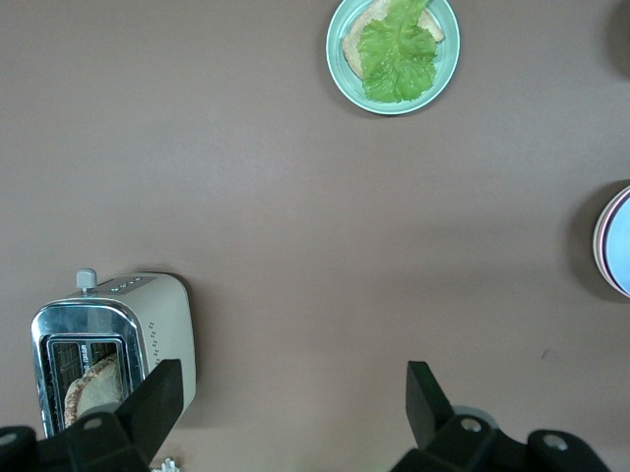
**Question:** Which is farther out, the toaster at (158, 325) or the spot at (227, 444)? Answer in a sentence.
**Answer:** The spot at (227, 444) lies farther out.

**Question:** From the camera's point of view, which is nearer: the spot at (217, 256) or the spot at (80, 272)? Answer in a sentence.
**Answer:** The spot at (80, 272) sits closer.

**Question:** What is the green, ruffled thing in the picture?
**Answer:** It looks like a leaf of lettuce.

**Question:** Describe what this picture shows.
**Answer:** A toaster holding bread, a plate with bread and lettuce, and part of a round blue item sit on a grayish-brown surface, with black gripper fingers at the bottom edge.

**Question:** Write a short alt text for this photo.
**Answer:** A robot gripper's view of a toaster with bread in it and a plate of bread and lettuce.

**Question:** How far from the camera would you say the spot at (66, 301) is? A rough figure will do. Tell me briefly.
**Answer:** About 0.49 meters from the camera.

